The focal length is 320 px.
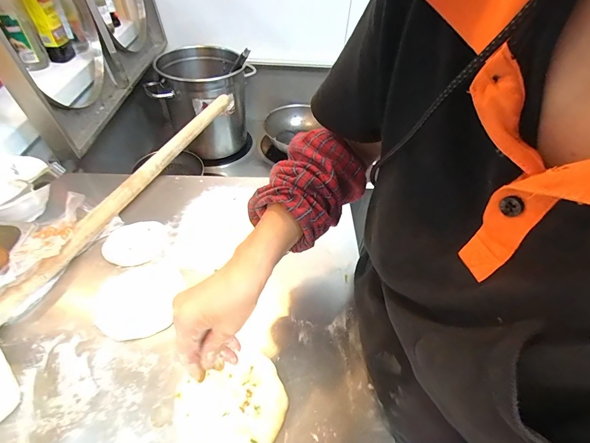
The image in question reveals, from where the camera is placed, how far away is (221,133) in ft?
4.047

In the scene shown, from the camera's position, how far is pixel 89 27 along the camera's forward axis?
1014 millimetres

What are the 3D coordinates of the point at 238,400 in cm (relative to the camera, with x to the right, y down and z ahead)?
(-6.9, 21.9, 38.9)

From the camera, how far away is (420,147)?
0.724ft

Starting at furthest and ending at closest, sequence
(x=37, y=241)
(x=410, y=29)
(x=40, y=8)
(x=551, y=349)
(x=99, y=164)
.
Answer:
(x=99, y=164) > (x=40, y=8) > (x=37, y=241) > (x=410, y=29) > (x=551, y=349)

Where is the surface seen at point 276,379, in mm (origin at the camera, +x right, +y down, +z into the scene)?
(-24, 202, 406)

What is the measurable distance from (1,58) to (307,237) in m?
0.644

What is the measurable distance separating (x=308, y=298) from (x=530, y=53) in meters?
0.412

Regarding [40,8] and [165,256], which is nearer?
[165,256]

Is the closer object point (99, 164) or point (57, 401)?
point (57, 401)

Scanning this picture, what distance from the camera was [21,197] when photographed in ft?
1.716

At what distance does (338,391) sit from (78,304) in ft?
1.316

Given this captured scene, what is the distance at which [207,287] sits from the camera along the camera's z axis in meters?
0.310

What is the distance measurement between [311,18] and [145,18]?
1.997 feet

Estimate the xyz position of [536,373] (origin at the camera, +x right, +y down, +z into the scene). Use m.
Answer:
(0.110, 0.069, 0.144)

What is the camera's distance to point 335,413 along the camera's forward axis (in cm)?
39.5

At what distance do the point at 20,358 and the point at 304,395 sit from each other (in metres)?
0.377

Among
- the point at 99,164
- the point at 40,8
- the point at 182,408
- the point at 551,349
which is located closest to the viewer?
the point at 551,349

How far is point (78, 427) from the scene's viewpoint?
1.221 ft

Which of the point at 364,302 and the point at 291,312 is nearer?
the point at 364,302

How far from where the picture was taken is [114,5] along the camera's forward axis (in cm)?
107.9

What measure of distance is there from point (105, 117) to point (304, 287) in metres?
0.705

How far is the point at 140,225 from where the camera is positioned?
565 mm
